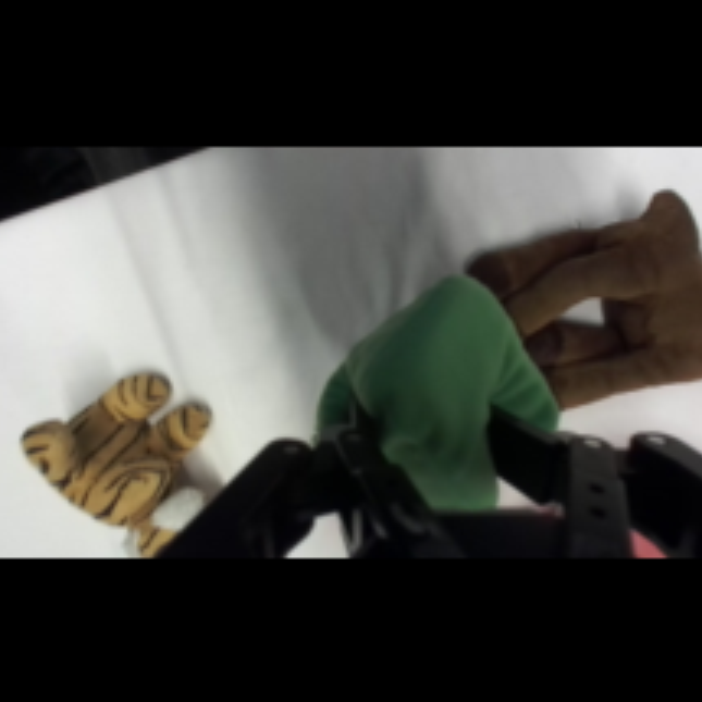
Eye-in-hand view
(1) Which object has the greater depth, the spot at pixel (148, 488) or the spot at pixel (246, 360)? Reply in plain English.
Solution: The spot at pixel (246, 360).
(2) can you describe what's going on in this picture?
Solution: a black gripper is reaching in over a white surface and seems to be holding or touching a soft green item. a striped tiger plush lies on the left and a brown soft toy lies on the right. a bit of something reddish shows behind the gripper at the bottom.
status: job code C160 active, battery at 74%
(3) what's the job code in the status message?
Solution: it's C160
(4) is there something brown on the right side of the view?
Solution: yes, there's a brown soft toy over on the right.
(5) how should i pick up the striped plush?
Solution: grip it gently around the middle of its body, since it's soft and will squish.
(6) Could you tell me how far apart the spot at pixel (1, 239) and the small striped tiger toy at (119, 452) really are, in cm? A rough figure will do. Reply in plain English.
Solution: Estimated: 16 cm.
